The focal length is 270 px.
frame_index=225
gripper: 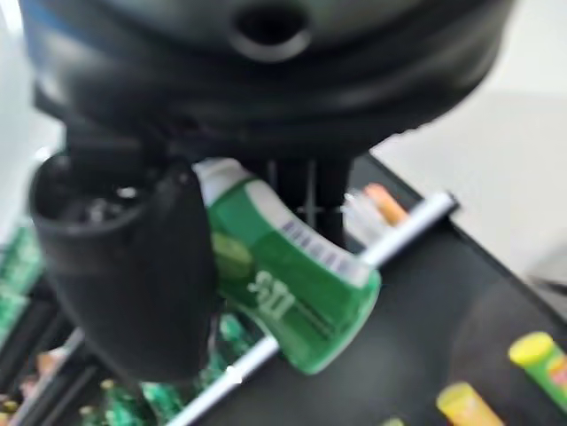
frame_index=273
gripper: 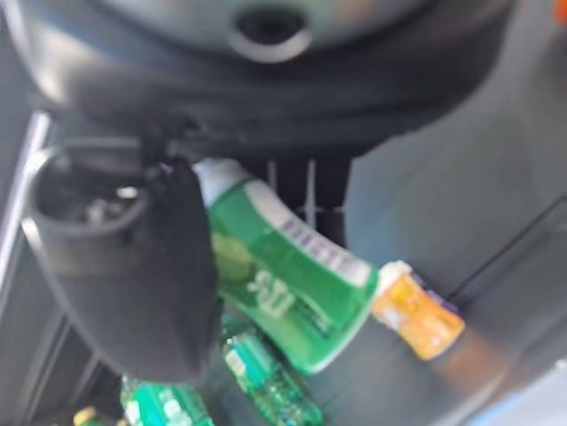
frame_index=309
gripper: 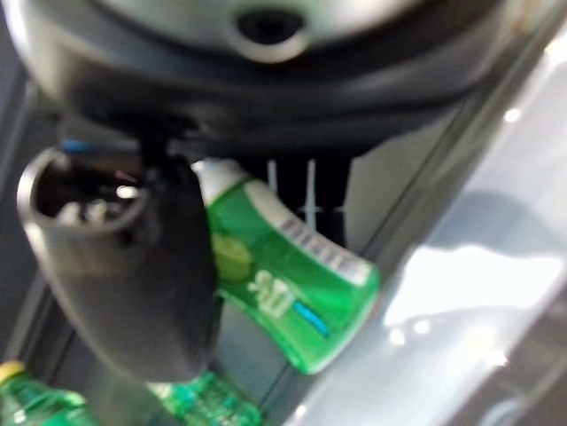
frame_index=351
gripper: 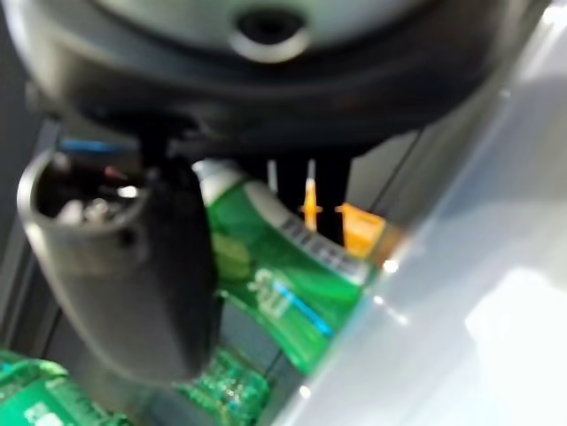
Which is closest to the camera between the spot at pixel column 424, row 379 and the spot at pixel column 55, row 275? spot at pixel column 55, row 275
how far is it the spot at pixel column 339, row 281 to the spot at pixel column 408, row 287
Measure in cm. 2.1
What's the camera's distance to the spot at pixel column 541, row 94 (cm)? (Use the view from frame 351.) 6.4
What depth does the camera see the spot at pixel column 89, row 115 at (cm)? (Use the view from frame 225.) 5.2
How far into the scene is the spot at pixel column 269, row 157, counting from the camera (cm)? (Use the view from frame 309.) 8.0
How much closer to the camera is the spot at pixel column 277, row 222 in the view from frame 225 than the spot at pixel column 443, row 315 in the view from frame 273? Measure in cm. 14.0
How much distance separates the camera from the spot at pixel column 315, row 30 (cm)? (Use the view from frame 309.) 4.1
